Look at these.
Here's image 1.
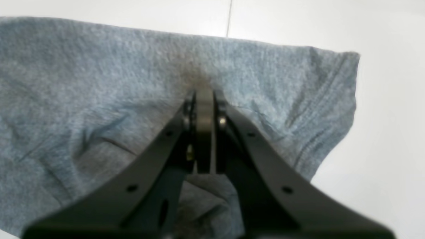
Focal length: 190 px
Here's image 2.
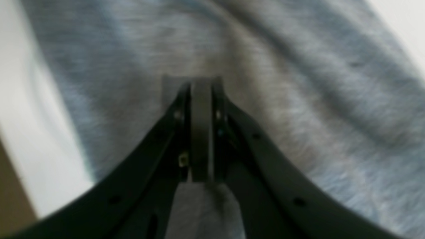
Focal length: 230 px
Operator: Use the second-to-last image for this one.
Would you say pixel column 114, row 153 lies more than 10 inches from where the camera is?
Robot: No
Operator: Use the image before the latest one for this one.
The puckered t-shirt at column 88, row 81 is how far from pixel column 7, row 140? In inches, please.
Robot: 3.4 inches
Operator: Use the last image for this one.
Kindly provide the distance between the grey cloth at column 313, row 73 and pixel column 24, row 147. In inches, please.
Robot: 9.2 inches
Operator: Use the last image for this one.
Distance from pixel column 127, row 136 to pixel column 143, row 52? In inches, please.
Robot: 2.4 inches
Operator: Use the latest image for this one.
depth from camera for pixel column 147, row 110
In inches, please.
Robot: 6.3 inches
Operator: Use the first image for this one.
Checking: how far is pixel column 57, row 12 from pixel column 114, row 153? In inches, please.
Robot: 5.6 inches
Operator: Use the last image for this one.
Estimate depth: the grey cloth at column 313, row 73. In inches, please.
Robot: 5.2 inches
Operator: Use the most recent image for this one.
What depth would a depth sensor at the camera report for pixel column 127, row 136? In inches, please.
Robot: 6.4 inches
